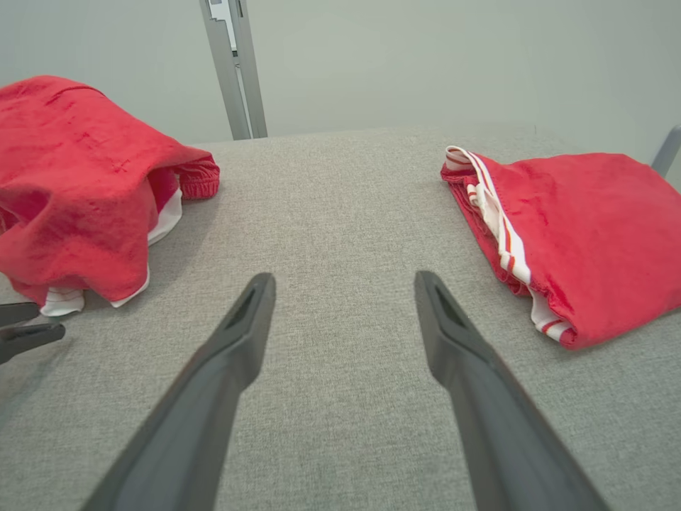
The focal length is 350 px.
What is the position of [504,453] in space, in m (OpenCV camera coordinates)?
(0.028, 0.034, 0.060)

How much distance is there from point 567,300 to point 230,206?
26.1cm

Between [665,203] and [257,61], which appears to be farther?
[257,61]

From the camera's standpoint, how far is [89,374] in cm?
19.6

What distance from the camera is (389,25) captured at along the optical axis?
0.649m

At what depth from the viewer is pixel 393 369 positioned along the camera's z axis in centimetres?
19.9

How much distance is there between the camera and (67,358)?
20.2cm

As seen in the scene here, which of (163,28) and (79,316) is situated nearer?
(79,316)

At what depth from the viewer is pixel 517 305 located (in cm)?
22.7

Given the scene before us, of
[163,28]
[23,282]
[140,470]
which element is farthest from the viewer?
[163,28]

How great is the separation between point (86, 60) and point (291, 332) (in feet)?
2.357

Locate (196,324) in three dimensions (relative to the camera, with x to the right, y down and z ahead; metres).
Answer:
(-0.090, 0.044, 0.218)

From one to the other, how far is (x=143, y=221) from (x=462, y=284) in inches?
8.41

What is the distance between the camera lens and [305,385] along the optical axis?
7.58 inches

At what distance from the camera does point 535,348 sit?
20.7 cm

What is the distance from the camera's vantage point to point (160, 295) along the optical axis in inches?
9.24

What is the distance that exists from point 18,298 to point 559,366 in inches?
13.94

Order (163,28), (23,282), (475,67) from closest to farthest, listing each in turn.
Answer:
1. (23,282)
2. (163,28)
3. (475,67)

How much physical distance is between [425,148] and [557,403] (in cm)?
29.8

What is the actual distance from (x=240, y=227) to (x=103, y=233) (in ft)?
0.340

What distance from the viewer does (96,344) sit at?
208 millimetres

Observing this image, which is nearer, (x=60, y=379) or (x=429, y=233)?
(x=60, y=379)

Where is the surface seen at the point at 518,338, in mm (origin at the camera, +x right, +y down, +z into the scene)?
(106, 50, 211)
